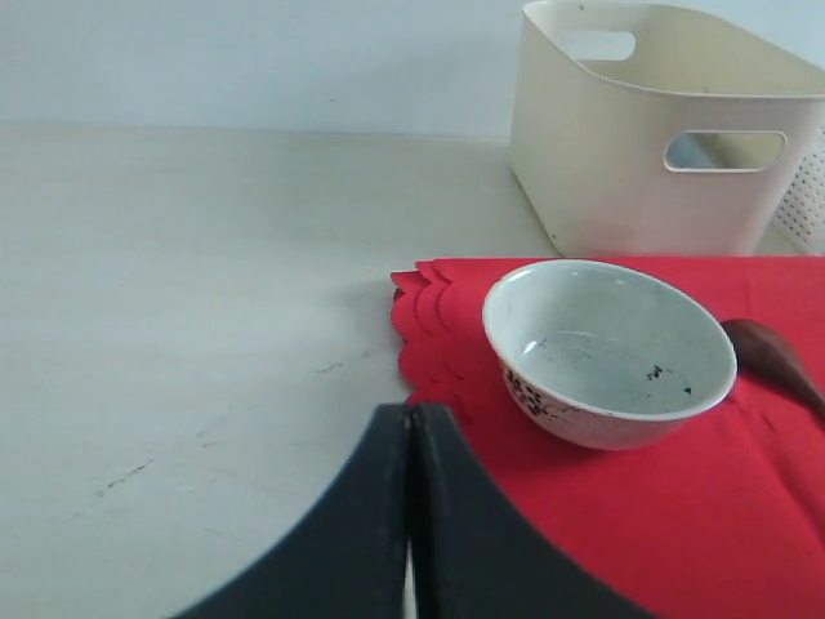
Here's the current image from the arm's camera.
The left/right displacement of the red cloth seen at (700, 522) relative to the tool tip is 12.8 centimeters right.
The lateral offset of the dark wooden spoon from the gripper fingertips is 19.7 centimeters right.
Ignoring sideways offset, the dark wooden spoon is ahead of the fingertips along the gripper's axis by 22.0 centimeters.
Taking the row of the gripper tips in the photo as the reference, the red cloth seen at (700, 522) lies below it.
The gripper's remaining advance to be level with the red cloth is 12.9 centimeters.
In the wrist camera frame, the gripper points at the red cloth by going down.
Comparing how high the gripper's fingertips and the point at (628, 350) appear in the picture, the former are lower.
